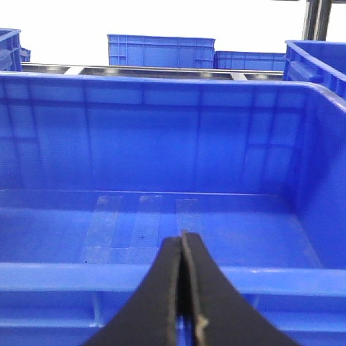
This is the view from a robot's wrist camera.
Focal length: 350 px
measured fingertip distance to the box at 55,278 - 6.3 centimetres
